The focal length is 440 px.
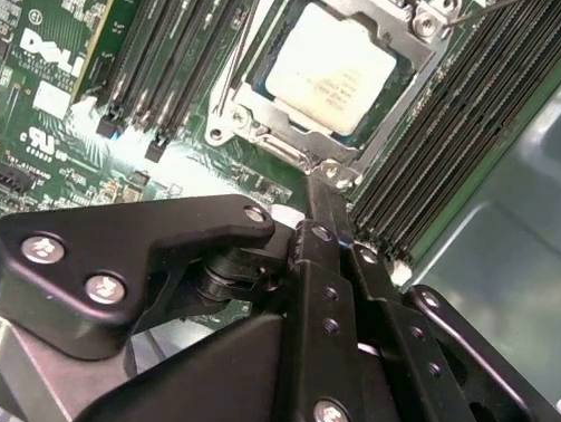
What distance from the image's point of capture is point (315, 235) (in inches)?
4.80

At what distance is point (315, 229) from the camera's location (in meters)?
0.125

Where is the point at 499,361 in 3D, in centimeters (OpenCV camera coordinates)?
(5.4, 3.7, 10.5)

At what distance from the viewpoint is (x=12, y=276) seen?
6.4 cm

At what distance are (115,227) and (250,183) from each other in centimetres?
12.8

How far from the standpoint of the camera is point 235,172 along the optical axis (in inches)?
8.10

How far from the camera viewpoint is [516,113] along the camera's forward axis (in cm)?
19.8

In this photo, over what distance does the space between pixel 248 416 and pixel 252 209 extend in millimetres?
61

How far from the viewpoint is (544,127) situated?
19.8 centimetres

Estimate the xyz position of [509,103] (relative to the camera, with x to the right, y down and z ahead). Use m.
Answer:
(0.102, -0.048, 0.196)

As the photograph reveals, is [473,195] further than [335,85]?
Yes

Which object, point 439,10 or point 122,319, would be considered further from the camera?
point 439,10

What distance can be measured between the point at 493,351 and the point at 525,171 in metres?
0.113

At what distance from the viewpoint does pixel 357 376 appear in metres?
0.072

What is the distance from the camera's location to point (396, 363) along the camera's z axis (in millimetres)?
85

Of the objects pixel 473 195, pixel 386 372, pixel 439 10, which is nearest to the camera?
pixel 386 372

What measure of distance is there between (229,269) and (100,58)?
103 millimetres

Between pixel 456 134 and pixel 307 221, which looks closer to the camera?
pixel 307 221

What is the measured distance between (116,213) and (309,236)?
0.052 metres

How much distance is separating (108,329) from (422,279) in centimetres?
18.6

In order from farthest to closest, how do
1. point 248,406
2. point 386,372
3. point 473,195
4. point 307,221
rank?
point 473,195 > point 307,221 > point 386,372 > point 248,406

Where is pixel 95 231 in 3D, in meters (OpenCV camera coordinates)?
(-0.033, 0.004, 0.079)

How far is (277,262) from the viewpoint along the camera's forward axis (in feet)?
0.370
